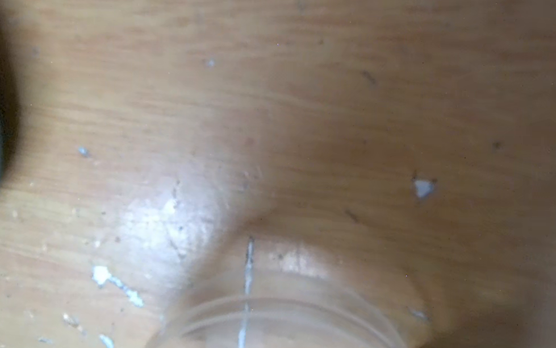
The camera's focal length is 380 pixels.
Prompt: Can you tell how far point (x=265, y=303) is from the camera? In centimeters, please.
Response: 9.4 centimeters

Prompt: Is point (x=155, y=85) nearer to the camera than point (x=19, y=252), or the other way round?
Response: point (x=155, y=85)

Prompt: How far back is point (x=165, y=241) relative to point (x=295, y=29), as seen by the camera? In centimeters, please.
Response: 2.3 centimeters

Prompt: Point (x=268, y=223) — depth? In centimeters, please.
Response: 8.8 centimeters

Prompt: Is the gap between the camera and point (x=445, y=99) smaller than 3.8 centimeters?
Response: no

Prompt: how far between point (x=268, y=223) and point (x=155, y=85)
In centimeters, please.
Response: 3.8 centimeters

